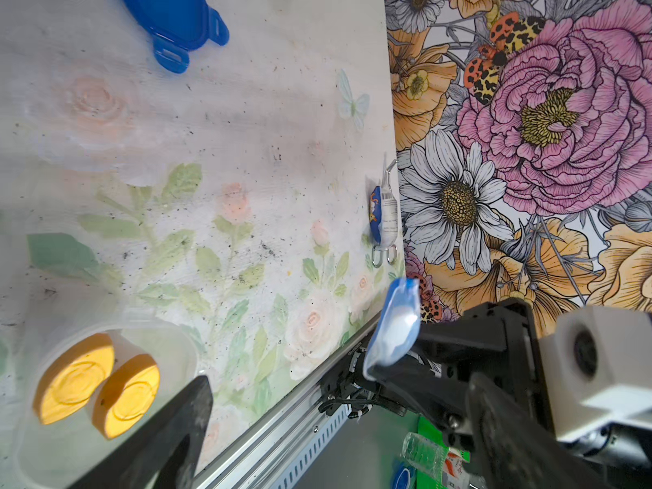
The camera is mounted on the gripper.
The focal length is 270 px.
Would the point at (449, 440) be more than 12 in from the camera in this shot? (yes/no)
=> No
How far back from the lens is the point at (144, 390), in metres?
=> I'd estimate 0.180 m.
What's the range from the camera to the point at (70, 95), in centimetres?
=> The depth is 24.1 cm.
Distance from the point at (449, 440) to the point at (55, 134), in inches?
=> About 14.6 in.
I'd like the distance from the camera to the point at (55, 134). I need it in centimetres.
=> That's 23.6 cm.
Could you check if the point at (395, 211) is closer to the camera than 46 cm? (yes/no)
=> No
